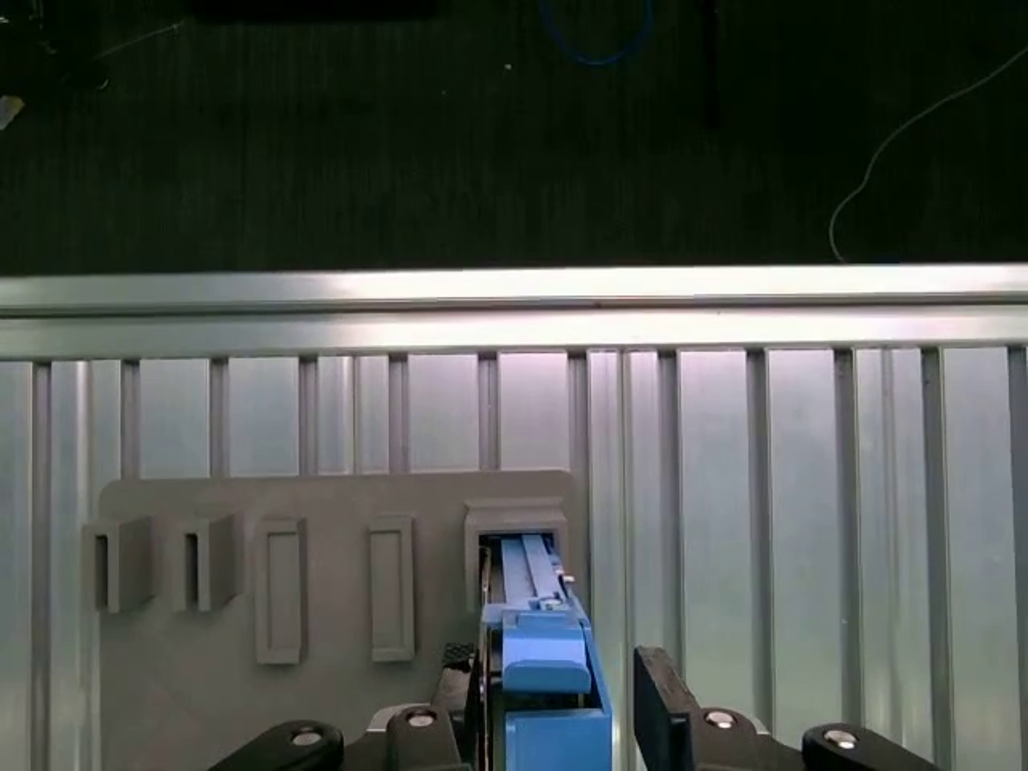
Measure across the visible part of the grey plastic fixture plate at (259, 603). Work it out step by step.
Real size ≈ 10.6 cm
Opposite edges: (334, 477), (339, 726)
Apparent size = √((339 − 334)² + (726 − 477)²) = 249 px
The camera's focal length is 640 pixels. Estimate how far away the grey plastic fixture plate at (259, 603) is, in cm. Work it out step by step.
Depth = focal length × real size / apparent size = 640 × 10.6 / 249 = 27.2 cm
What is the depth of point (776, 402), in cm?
28.2
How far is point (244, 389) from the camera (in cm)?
27.7
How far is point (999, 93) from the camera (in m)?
1.137
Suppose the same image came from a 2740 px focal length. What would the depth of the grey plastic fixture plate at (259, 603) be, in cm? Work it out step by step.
Depth = focal length × real size / apparent size = 2740 × 10.6 / 249 = 116.6 cm
